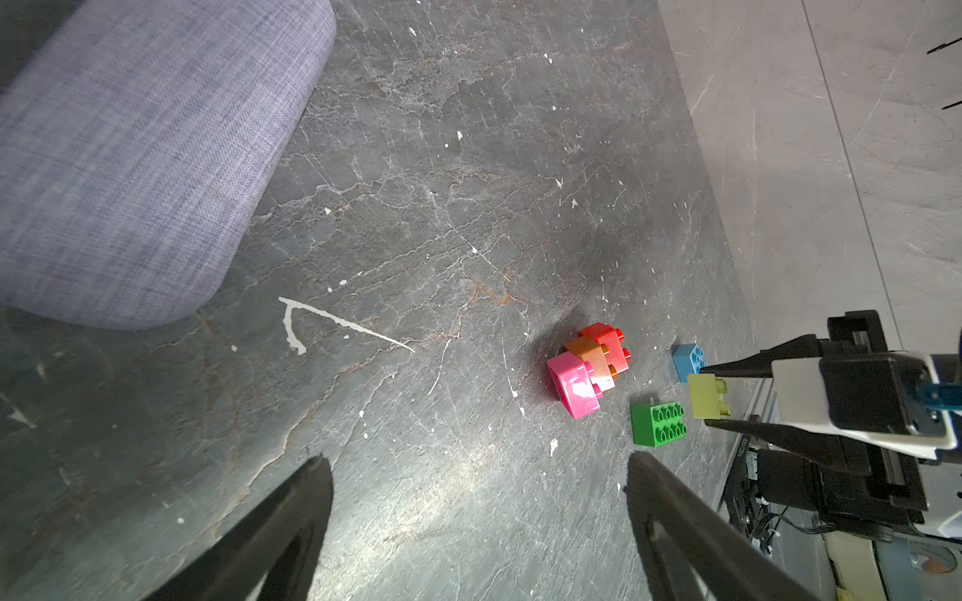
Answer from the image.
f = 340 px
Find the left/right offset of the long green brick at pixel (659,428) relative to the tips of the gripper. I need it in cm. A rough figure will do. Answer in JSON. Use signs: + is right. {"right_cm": 16}
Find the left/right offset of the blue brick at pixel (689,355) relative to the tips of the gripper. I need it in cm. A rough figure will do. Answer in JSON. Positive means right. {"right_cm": 24}
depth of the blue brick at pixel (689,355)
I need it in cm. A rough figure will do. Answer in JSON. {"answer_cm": 38}
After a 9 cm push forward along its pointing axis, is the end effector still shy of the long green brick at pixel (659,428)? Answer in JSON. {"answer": true}
